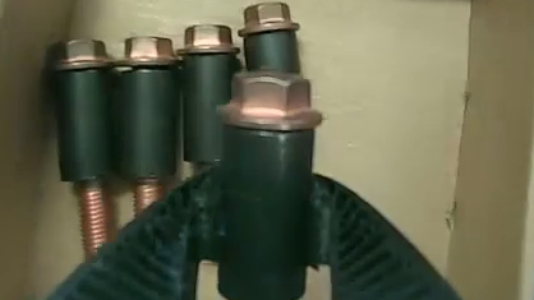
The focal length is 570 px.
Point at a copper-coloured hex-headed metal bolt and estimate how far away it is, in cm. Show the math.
Position in the image: (78, 63)
Edges: (59, 151), (108, 146)
Apparent span = √((108 − 59)² + (151 − 146)²) = 49 px
True span ≈ 1.5 cm
Distance from the camera = focal length × true span / apparent span = 570 × 1.5 / 49 = 17.4 cm
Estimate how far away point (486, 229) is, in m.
0.180
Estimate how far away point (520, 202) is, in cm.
16.2
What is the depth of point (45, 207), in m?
0.192
